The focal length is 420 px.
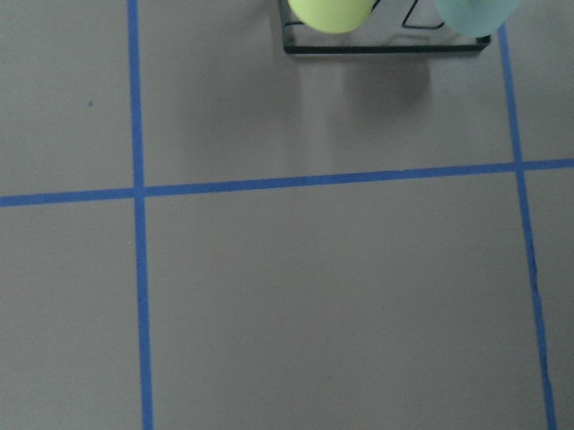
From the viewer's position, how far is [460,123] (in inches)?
17.99

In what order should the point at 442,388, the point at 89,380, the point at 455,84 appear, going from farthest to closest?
the point at 455,84 → the point at 442,388 → the point at 89,380

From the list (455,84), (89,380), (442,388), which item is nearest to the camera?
(89,380)

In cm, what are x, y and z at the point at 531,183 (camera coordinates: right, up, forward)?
(27.0, 3.7, 45.9)

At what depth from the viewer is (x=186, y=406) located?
39.9 cm

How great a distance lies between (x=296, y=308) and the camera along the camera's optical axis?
1.375 ft

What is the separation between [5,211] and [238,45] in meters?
0.284

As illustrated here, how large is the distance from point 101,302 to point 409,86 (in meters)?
0.388

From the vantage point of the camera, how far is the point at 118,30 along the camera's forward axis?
0.429 metres

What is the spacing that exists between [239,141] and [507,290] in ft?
1.065

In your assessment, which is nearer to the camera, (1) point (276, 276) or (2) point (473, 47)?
(1) point (276, 276)

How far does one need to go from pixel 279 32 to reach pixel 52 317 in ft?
1.203

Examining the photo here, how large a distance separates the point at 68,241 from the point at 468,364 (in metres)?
0.421

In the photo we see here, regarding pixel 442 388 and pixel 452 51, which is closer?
pixel 442 388

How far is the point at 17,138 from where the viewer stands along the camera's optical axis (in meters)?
0.407

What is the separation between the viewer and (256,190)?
0.427 metres

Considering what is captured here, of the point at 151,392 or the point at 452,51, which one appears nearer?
the point at 151,392

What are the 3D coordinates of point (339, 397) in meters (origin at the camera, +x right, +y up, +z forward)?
(0.052, -0.180, 0.415)

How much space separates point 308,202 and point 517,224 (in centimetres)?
23.0

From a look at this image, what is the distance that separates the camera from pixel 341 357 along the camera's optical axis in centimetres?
41.9

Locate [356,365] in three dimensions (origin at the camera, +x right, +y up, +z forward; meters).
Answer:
(0.070, -0.150, 0.419)

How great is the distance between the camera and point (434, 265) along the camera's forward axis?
0.438 meters

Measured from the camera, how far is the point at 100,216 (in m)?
0.408
